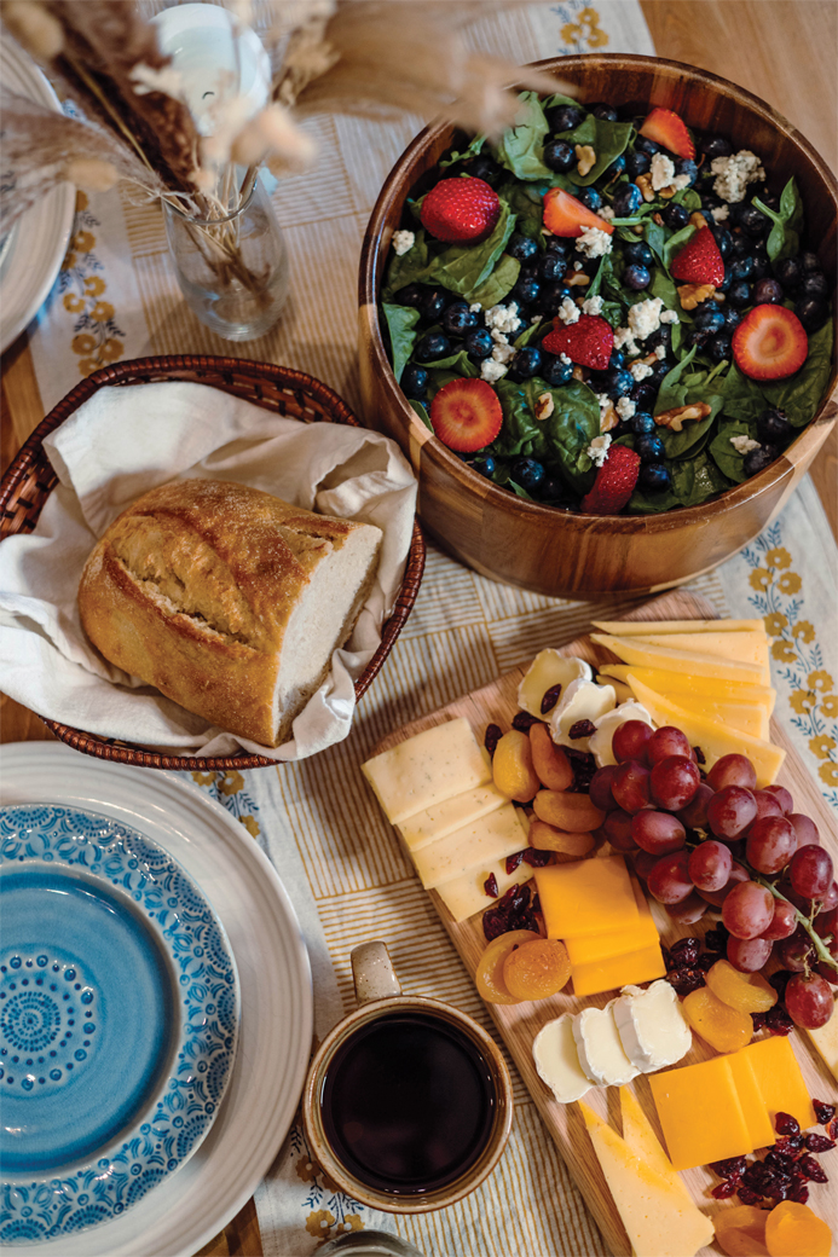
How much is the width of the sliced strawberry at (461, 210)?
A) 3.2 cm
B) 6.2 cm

A

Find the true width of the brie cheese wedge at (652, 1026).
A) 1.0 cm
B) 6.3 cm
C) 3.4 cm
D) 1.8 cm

C

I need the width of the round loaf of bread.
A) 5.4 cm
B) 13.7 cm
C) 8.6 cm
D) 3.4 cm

B

